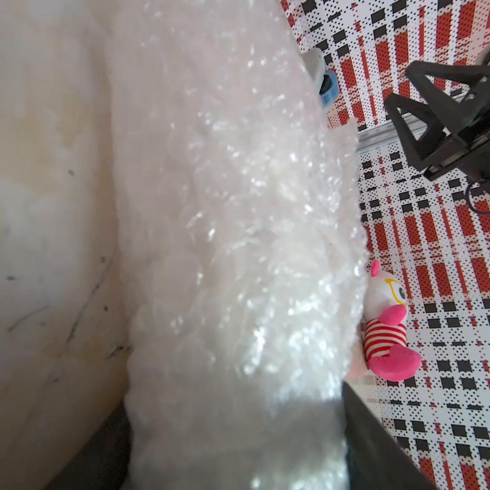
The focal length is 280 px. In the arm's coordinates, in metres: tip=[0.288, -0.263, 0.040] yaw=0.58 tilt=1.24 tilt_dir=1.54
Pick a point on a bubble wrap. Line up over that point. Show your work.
Bubble wrap: pixel (237, 176)
Where the gripper would land: (169, 395)
Gap right in the picture ≈ -0.047 m (as if seen from straight overhead; perspective puts the point's pixel right of the landing spot)
Gap up in the picture ≈ 0.046 m
Picture right, in the arm's axes = (cos(yaw), sin(yaw)) = (cos(0.58), sin(0.58)) = (0.836, 0.548)
Picture up, in the arm's axes = (-sin(yaw), cos(yaw)) = (-0.548, 0.836)
Move = gap right · picture right + gap up · picture up = -0.047 · (0.836, 0.548) + 0.046 · (-0.548, 0.836) = (-0.065, 0.013) m
New position = tip + move = (0.288, -0.263) + (-0.065, 0.013) = (0.223, -0.250) m
Length of the move = √((-0.065)² + 0.013²) = 0.066 m
Lined up before the move (within 0.02 m)? 0.066 ≥ 0.02, so no
